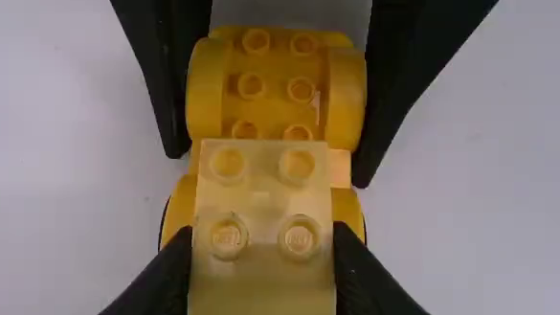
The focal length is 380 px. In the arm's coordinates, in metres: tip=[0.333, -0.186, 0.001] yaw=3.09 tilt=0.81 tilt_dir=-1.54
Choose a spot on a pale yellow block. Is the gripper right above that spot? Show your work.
Pale yellow block: at (262, 288)
Going straight down, the gripper lands at: (263, 244)
Error right in the image ≈ 0.000 m
Error up in the image ≈ -0.009 m
Image right, in the arm's axes = (cos(yaw), sin(yaw)) = (cos(3.09), sin(3.09)) = (-0.999, 0.052)
Image up, in the arm's axes = (-sin(yaw), cos(yaw)) = (-0.052, -0.999)
Move = error right × image right + error up × image up = 0.000 × (-0.999, 0.052) + (-0.009) × (-0.052, -0.999) = (0.000, 0.009) m
Goal = tip + move = (0.333, -0.186) + (0.000, 0.009) = (0.333, -0.177) m
Length of the move = √(0.000² + 0.009²) = 0.009 m
Lined up (within 0.02 m)? 0.009 < 0.02, so yes
